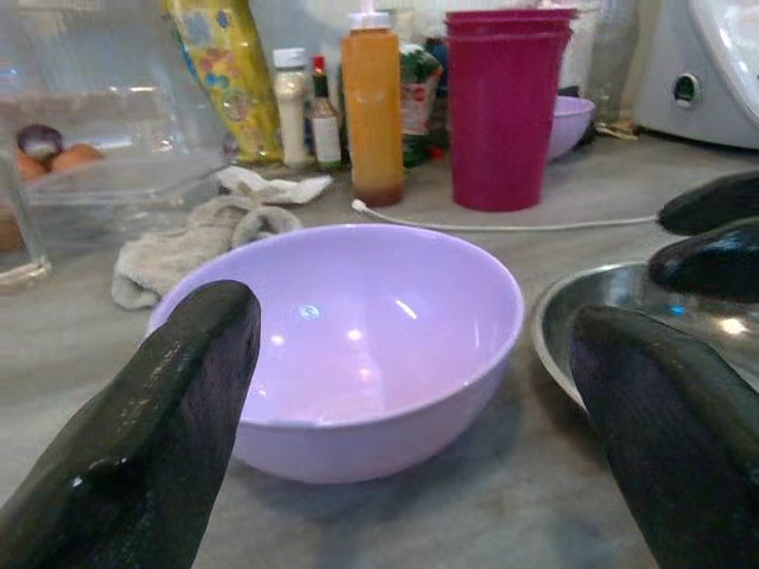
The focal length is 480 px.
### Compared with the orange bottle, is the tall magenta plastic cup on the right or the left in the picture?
Right

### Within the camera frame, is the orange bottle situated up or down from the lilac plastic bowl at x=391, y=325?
Up

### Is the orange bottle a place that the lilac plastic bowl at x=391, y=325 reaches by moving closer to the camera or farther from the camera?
Farther

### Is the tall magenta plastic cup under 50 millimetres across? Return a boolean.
False

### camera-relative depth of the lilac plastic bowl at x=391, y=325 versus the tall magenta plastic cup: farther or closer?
Closer

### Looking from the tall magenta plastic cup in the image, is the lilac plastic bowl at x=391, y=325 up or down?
Down

